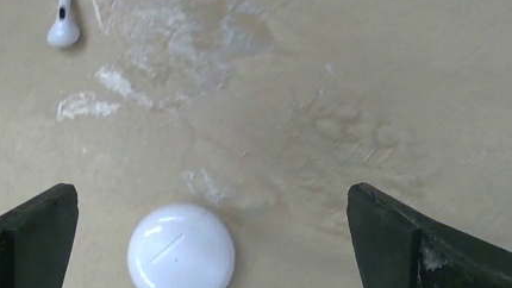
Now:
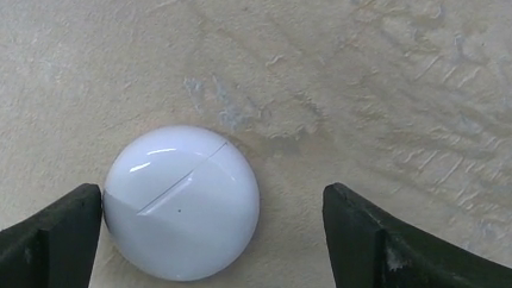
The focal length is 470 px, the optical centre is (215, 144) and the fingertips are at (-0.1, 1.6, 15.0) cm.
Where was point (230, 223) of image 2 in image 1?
[215, 267]
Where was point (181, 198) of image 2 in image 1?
[179, 249]
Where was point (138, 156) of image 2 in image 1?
[150, 224]
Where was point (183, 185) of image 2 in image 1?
[181, 240]
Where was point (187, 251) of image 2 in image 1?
out of view
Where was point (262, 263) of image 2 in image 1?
out of view
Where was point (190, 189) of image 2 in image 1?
[185, 243]
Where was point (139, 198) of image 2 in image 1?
[151, 252]
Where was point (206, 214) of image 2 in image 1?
[197, 261]
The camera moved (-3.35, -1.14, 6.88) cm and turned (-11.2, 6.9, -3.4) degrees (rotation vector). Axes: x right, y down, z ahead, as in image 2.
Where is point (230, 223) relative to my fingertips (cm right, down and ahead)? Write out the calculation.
In image 1: (215, 267)
Lens distortion: small
With the camera's turn undone = (215, 267) rotated by (11.2, -6.9, 3.4) degrees = (154, 171)
Disparity in x = 154 - 230 = -76 px
Pixels from centre = 154 - 215 = -61 px
Depth = (focal length × move right - pixels from centre × move ahead) / disparity = (470 × (-3.35) - (-61) × 6.88) / (-76) = (-1574.5 - (-419.68)) / (-76) = -1154.82 / (-76) = 15.2 cm
Right of the camera = (x - centre x) × depth / focal length = (230 - 215) × 15.2 / 470 = 0.5 cm
Down from the camera = (y - centre y) × depth / focal length = (223 - 144) × 15.2 / 470 = 2.6 cm
Offset = (right, down, depth) - fingertips = (0.5, 2.6, 15.2) - (-0.1, 1.6, 15.0) = (0.6, 1.0, 0.2) cm
Is that point where the fingertips would close? yes
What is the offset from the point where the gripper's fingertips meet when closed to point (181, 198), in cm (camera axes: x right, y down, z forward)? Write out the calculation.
In image 1: (179, 249)
Lens distortion: small
With the camera's turn undone = (179, 249) rotated by (11.2, -6.9, 3.4) degrees = (119, 152)
Disparity in x = 119 - 181 = -62 px
Pixels from centre = 119 - 215 = -96 px
Depth = (focal length × move right - pixels from centre × move ahead) / disparity = (470 × (-3.35) - (-96) × 6.88) / (-62) = (-1574.5 - (-660.48)) / (-62) = -914.02 / (-62) = 14.7 cm
Right of the camera = (x - centre x) × depth / focal length = (181 - 215) × 14.7 / 470 = -1.1 cm
Down from the camera = (y - centre y) × depth / focal length = (198 - 144) × 14.7 / 470 = 1.7 cm
Offset = (right, down, depth) - fingertips = (-1.1, 1.7, 14.7) - (-0.1, 1.6, 15.0) = (-1.0, 0.1, -0.3) cm
Is that point where the fingertips would close? yes
